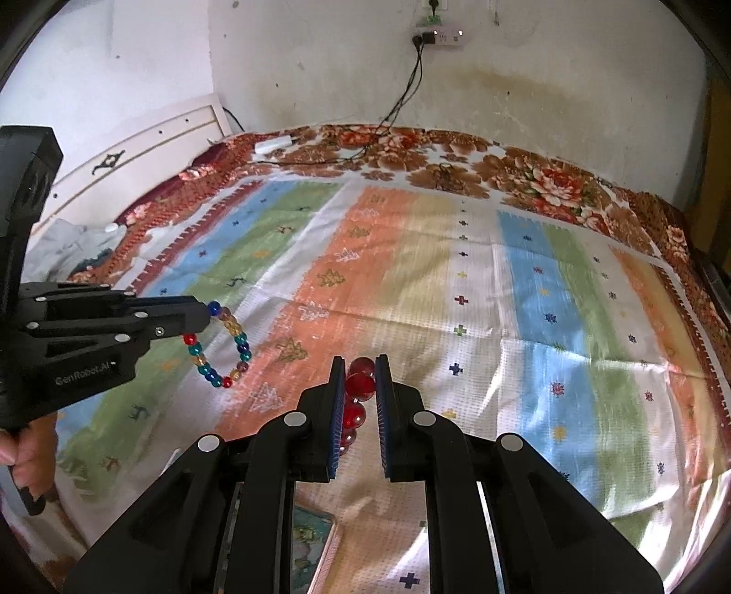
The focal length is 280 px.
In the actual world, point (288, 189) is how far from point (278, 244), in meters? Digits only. 0.256
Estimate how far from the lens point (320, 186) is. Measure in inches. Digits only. 26.2
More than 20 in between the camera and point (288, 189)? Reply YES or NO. YES
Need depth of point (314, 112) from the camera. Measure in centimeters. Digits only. 91.3
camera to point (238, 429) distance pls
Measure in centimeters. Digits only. 24.7
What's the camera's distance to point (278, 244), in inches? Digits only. 19.0
